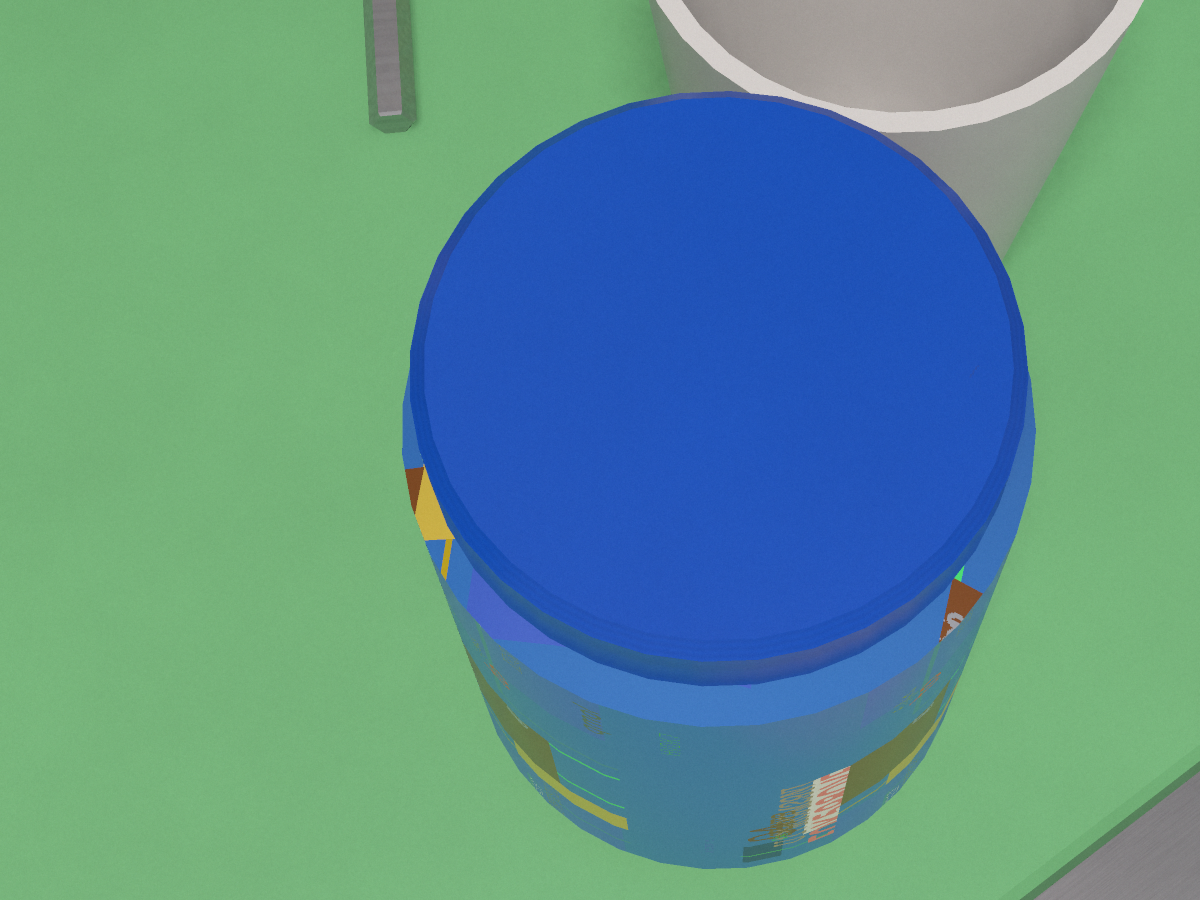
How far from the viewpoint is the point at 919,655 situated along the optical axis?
27.8cm

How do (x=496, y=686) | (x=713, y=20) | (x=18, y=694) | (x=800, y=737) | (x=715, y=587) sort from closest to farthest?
(x=715, y=587) → (x=800, y=737) → (x=496, y=686) → (x=713, y=20) → (x=18, y=694)

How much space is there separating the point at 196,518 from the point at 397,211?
0.223ft

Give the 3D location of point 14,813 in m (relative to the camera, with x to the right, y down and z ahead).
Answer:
(-0.098, 0.061, 0.381)

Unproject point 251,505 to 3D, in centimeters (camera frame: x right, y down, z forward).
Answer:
(-6.1, 1.0, 39.8)

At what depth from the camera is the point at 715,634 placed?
10.23 inches

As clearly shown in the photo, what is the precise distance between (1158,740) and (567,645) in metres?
0.14

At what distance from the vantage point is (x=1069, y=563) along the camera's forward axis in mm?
388

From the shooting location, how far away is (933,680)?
0.30m

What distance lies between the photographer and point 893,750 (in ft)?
1.07

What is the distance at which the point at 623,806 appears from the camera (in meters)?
0.33

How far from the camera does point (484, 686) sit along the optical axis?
0.33 meters

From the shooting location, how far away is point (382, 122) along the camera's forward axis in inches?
16.48

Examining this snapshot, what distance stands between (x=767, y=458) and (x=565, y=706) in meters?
0.04

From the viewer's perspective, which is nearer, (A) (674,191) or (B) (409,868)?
(A) (674,191)

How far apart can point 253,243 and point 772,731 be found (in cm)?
17.5

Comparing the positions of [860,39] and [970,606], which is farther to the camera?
[860,39]
